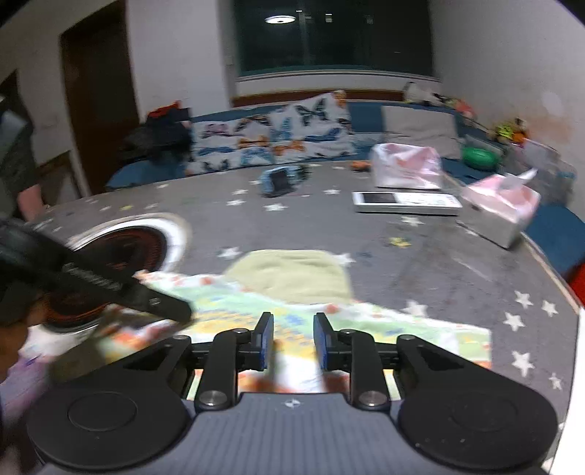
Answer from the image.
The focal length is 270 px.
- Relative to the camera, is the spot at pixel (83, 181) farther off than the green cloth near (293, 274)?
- yes
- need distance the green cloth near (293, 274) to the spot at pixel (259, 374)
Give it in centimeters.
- About 10.4 cm.
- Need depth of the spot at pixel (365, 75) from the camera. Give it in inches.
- The depth is 82.9 in.
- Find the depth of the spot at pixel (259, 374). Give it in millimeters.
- Roughly 153 mm from the viewpoint.
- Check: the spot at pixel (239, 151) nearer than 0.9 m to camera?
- no
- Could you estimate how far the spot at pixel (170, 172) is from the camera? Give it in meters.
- Approximately 1.653 m.
